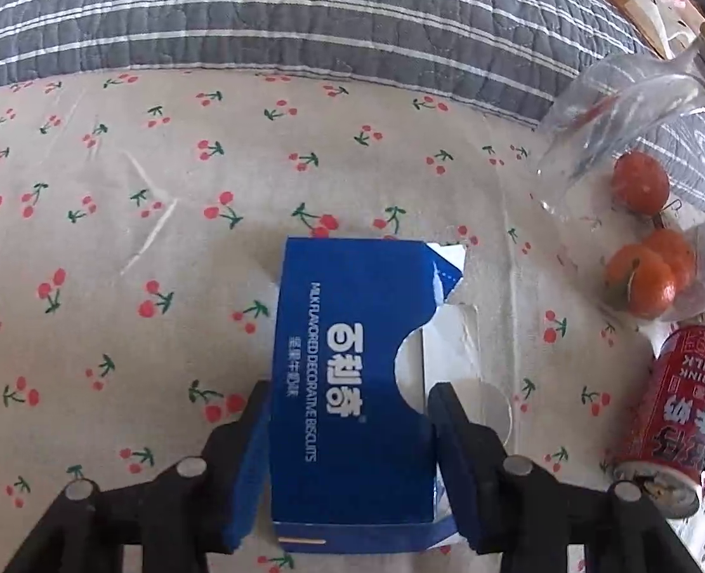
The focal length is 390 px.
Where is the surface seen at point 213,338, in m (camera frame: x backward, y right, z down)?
(-0.126, -0.047, 0.018)

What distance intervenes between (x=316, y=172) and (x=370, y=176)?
22mm

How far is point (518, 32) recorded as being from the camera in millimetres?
172

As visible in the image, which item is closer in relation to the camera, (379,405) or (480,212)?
(379,405)

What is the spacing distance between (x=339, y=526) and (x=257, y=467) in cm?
2.8

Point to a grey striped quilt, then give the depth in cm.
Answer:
(243, 4), 15.6 cm

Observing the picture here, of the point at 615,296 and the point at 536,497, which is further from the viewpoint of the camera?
the point at 615,296

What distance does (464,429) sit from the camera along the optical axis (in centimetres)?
8.9

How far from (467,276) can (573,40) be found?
17.5 centimetres

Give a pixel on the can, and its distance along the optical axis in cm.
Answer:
(680, 410), 10.9 cm

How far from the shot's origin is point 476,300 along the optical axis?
148 mm

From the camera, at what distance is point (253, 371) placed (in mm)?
125

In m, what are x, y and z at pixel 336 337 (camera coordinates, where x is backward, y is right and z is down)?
(-0.110, -0.005, 0.014)

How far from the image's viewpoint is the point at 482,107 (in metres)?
0.194

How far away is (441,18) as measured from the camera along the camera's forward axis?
0.167 metres

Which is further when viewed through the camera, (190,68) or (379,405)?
(190,68)

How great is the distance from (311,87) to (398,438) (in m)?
0.159

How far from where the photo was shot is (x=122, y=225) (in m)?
0.131

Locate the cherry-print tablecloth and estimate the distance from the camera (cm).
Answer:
[52,251], 12.1 cm

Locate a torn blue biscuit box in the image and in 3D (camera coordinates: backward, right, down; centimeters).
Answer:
[349,340], at (-11.0, -0.1, 1.5)

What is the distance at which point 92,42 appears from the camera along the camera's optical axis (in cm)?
15.2
